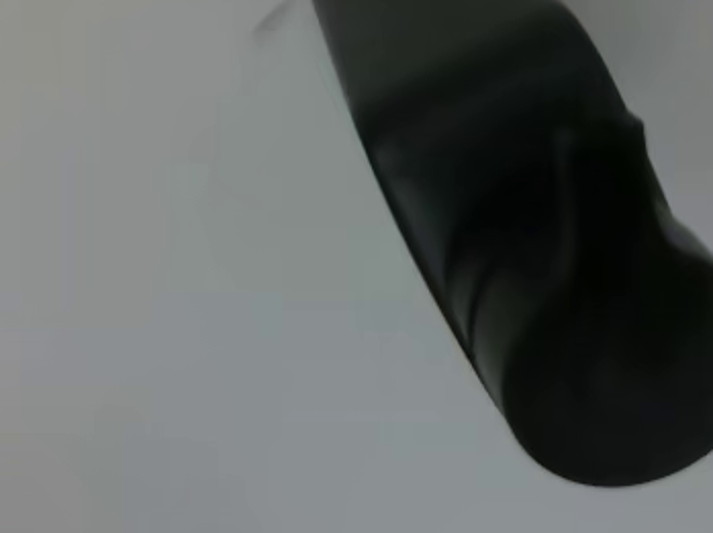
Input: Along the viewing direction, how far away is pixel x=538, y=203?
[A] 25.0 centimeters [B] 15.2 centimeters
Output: [B]
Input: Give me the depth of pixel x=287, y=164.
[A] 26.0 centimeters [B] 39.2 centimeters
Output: [A]
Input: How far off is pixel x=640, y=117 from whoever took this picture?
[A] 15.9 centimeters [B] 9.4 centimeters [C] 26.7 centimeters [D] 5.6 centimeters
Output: [C]
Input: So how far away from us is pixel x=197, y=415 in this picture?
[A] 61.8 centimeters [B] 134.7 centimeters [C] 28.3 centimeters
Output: [C]
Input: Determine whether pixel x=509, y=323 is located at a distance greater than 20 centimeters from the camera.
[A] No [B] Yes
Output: [A]
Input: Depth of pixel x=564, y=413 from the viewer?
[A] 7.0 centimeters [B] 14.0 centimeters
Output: [B]
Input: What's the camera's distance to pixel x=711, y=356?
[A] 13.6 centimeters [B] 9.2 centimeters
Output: [A]
